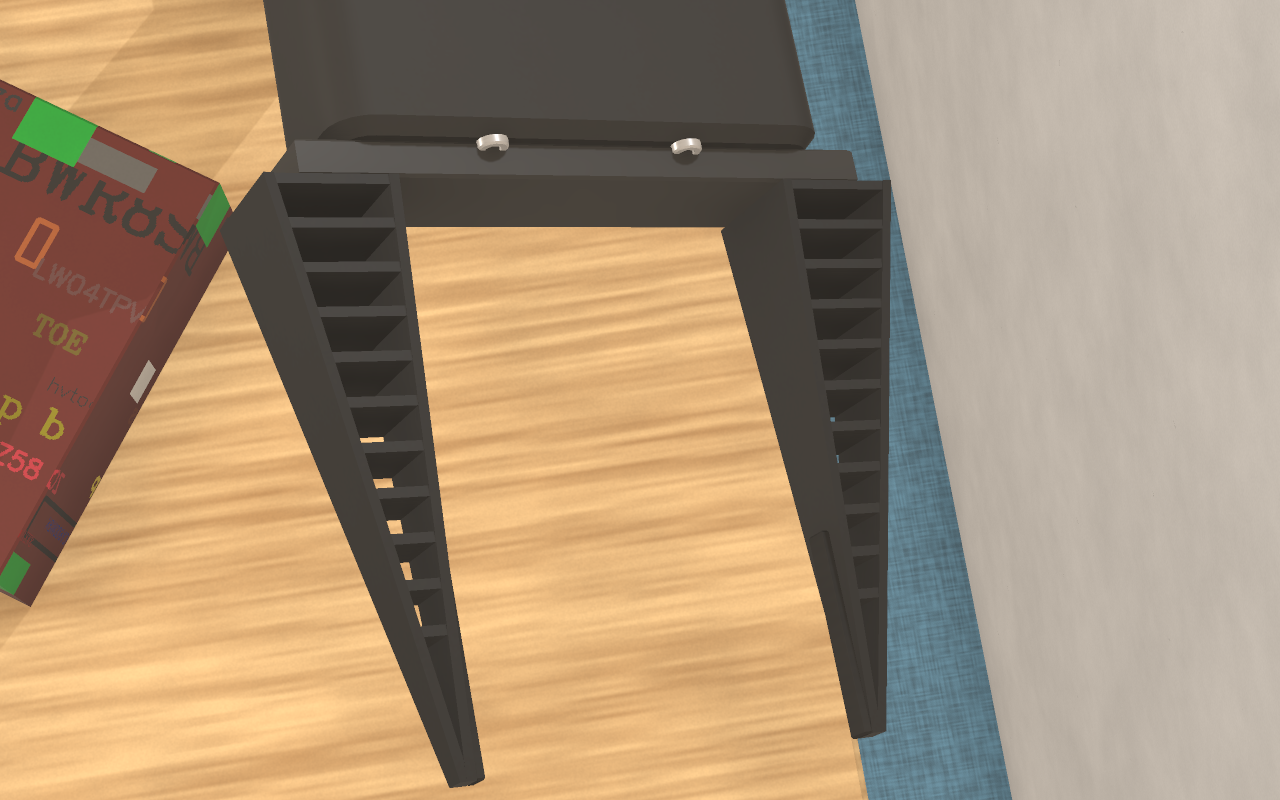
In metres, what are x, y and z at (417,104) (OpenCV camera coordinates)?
(-0.033, -0.044, 0.354)

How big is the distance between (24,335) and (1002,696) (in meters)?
0.758

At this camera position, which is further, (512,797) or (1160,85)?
(1160,85)

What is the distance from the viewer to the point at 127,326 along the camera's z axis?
66.7cm

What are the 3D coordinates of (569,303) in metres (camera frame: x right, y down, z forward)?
(-0.021, -0.029, 0.716)

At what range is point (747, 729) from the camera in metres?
0.686

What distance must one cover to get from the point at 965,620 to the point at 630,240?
67.0 cm

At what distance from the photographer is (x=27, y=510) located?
2.146ft

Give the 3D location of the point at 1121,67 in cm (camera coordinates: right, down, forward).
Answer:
(18.0, -12.4, 88.6)

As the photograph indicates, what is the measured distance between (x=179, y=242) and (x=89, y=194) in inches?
1.18

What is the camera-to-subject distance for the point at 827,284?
0.391 meters

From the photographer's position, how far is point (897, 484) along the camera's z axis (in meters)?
1.360

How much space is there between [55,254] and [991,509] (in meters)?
0.687

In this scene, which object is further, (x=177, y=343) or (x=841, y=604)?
(x=177, y=343)

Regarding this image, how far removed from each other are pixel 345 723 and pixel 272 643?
32 mm

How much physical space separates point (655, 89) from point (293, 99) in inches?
2.24

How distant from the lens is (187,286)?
2.279ft

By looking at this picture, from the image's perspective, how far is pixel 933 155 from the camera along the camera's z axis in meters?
1.265

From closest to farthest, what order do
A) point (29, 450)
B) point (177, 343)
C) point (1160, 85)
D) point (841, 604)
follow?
1. point (841, 604)
2. point (29, 450)
3. point (177, 343)
4. point (1160, 85)

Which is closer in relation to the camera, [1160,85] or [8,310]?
[8,310]

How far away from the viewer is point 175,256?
0.673m

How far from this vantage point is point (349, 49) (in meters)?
0.352

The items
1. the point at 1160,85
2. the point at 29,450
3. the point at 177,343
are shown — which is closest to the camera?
the point at 29,450
